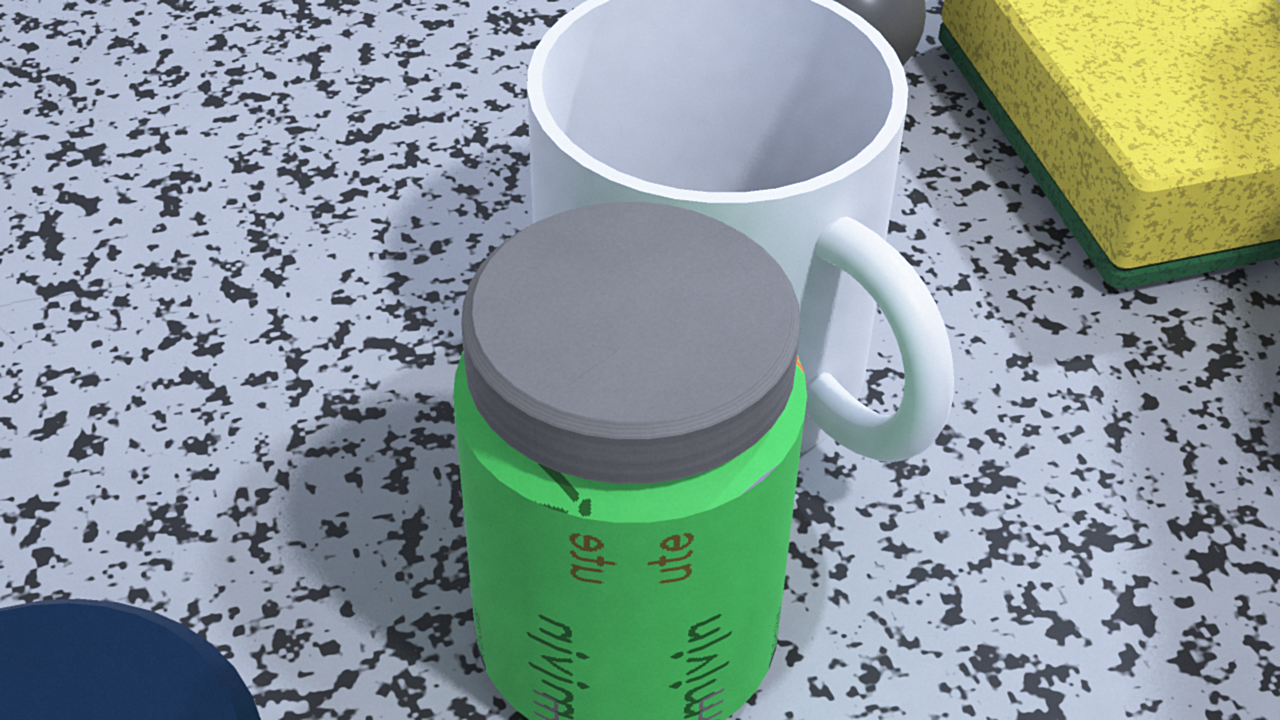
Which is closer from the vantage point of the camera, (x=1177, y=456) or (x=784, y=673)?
(x=784, y=673)

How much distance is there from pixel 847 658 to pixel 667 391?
105 mm

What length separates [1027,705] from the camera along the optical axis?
0.351 metres

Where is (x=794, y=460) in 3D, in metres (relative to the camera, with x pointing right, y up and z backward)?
(0.027, -0.018, -0.304)

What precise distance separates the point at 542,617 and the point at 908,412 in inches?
3.47

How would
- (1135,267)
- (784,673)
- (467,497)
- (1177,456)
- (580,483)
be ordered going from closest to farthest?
(580,483)
(467,497)
(784,673)
(1177,456)
(1135,267)

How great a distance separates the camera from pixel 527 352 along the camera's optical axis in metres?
0.285

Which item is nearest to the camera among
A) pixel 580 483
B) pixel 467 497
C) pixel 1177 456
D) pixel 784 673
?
pixel 580 483

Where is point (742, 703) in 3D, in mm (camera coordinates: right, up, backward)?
(20, -68, -343)

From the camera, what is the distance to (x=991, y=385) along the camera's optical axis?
0.414 metres

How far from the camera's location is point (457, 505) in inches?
15.20

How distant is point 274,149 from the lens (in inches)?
18.65

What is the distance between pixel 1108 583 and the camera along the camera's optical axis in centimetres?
37.3

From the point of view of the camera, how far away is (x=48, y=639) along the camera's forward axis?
31.7 cm

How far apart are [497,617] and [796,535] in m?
0.084

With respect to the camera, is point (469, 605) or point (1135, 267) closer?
point (469, 605)

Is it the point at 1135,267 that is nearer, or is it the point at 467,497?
the point at 467,497

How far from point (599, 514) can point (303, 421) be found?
13.8 cm

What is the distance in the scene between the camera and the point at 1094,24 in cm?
45.5

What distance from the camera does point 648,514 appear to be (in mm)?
286

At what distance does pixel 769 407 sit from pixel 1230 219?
19.2cm

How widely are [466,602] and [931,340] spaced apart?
0.372ft

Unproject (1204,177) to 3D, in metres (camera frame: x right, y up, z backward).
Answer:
(0.136, 0.044, -0.413)
